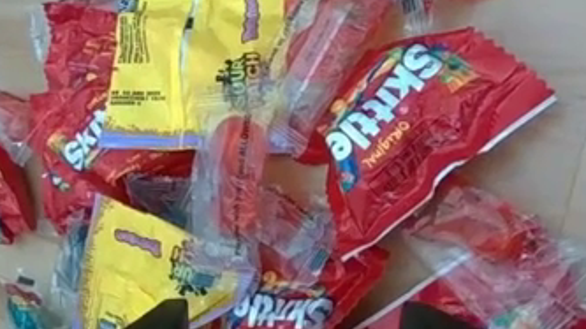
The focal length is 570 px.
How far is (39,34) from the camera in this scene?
314mm

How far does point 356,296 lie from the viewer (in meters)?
0.201

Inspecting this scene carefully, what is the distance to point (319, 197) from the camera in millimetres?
219

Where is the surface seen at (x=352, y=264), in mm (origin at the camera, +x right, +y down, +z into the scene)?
(21, 36, 205)

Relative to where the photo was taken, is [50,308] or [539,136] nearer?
[539,136]

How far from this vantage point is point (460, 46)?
7.59 inches

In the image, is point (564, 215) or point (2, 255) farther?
point (2, 255)

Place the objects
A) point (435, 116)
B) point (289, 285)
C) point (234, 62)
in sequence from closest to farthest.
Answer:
1. point (435, 116)
2. point (289, 285)
3. point (234, 62)

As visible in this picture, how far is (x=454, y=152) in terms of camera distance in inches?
7.34

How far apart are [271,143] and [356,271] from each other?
0.057 m

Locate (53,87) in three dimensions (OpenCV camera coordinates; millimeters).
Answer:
(-124, -40, 288)

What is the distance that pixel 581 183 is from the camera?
183 mm

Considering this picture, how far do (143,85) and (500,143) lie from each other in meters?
0.145

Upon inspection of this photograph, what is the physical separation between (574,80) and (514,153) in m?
0.028

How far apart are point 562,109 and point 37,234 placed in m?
0.267

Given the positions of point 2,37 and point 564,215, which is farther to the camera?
point 2,37

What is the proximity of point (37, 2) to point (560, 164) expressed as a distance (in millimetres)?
284

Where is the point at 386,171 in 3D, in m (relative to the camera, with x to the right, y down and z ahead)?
(0.031, 0.003, 0.195)

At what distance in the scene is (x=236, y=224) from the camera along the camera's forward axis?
0.212 metres

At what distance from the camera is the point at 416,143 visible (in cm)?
19.2

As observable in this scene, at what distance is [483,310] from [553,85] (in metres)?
0.074

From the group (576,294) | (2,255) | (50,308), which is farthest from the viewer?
(2,255)

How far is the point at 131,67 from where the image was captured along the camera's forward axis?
25.0 cm
